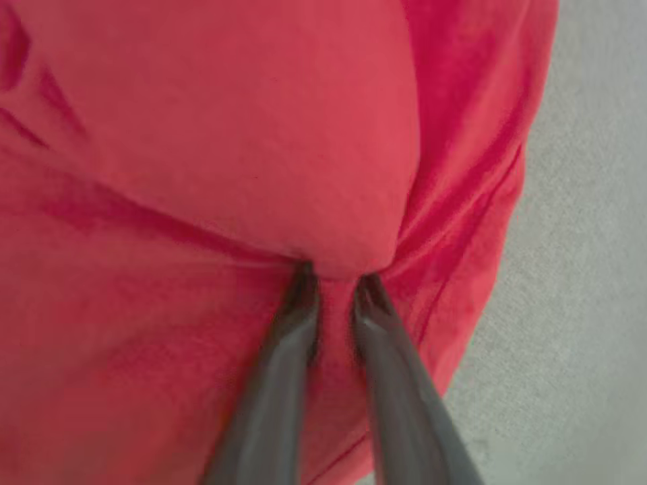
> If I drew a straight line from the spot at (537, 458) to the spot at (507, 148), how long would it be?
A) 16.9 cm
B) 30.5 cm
A) 16.9 cm
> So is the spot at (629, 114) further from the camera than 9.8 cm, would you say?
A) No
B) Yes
B) Yes
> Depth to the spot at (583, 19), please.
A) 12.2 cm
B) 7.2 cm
A) 12.2 cm
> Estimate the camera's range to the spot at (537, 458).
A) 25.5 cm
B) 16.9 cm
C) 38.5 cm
B) 16.9 cm
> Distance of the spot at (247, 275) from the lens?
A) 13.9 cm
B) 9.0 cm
B) 9.0 cm
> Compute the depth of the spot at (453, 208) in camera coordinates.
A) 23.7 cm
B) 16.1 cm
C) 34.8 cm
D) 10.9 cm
D) 10.9 cm
